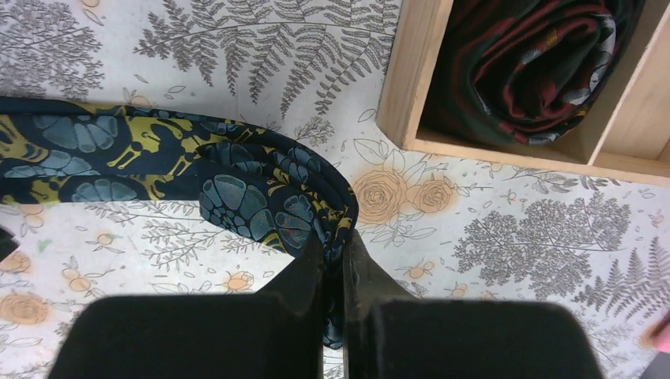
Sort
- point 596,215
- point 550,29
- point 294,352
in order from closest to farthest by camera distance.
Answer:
1. point 294,352
2. point 550,29
3. point 596,215

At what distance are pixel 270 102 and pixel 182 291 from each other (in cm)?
15.1

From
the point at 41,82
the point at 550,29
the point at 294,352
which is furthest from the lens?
the point at 41,82

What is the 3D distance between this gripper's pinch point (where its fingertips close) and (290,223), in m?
0.022

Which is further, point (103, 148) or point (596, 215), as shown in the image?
point (596, 215)

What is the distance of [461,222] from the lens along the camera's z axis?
256 mm

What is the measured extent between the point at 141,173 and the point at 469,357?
0.684 ft

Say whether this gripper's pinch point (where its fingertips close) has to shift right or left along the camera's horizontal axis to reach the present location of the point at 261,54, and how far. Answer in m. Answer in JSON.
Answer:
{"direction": "left", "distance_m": 0.041}

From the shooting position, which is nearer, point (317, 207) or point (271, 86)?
point (317, 207)

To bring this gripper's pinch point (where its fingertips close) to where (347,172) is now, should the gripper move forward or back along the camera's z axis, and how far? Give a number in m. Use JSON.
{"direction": "forward", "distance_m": 0.075}

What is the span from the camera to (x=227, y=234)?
230 mm

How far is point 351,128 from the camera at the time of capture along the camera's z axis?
0.212 metres

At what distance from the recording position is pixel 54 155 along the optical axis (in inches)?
7.11

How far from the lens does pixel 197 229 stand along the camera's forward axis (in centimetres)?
22.5

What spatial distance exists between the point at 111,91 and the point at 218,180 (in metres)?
0.082

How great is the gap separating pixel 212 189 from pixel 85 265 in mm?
127

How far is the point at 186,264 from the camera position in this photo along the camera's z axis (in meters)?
0.235

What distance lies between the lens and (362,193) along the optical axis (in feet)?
0.765

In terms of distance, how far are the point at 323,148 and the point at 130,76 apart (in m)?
0.113

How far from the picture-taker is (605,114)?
0.183 metres

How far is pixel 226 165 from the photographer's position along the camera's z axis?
0.177 meters

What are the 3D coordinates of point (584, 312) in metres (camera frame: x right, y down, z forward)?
(0.237, 0.114, 0.325)

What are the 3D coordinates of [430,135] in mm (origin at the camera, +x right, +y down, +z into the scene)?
(48, -30, 177)

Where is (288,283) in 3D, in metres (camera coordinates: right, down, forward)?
(-0.012, 0.022, 0.084)

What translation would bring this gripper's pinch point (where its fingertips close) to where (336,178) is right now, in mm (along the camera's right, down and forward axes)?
(0, -25, 4)

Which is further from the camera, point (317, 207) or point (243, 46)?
point (243, 46)

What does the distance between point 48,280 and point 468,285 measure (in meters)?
0.309
